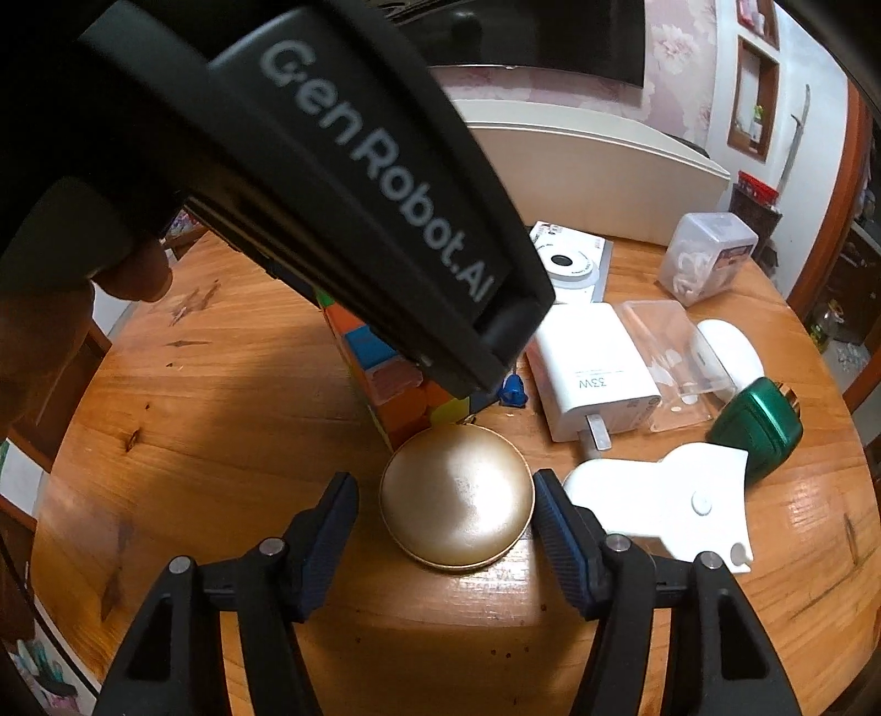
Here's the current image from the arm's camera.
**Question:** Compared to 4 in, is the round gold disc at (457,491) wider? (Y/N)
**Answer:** N

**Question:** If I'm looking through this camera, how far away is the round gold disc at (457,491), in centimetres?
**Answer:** approx. 10.6 cm

